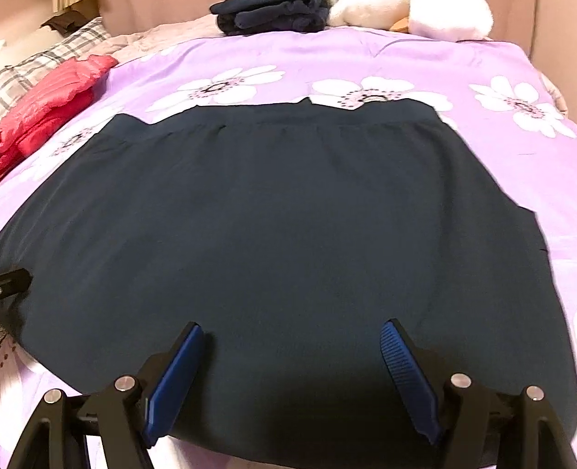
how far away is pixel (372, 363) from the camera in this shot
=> The scene depth at pixel (372, 363) is 105 millimetres.
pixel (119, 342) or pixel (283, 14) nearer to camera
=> Between pixel (119, 342) and pixel (283, 14), the one more in the foreground is pixel (119, 342).
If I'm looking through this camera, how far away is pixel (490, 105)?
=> The distance between the lens and pixel (490, 105) is 353 millimetres.
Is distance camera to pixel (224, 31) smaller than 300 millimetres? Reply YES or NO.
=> NO
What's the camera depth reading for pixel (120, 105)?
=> The estimated depth of pixel (120, 105) from the camera is 528 millimetres.
